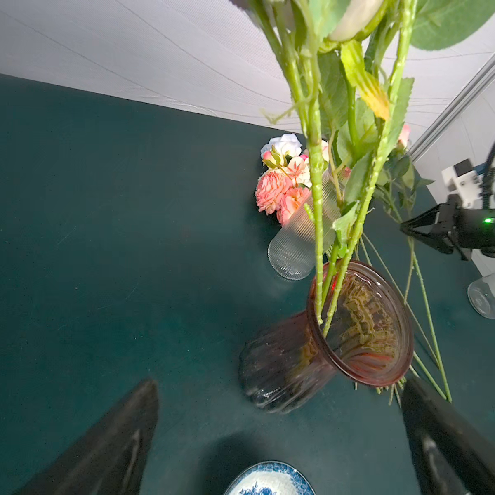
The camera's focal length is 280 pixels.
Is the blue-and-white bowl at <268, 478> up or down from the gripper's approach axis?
down
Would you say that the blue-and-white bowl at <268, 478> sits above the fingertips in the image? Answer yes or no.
No
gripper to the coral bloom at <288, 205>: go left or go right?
right
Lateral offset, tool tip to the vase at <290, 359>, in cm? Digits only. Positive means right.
1
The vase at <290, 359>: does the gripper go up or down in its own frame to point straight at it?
down
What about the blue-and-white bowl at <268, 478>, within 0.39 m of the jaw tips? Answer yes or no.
Yes
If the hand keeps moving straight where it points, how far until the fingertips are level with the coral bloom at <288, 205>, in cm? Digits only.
38
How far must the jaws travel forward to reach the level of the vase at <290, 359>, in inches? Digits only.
5
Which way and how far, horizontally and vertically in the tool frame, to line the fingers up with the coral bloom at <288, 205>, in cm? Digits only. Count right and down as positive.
(1, 7)
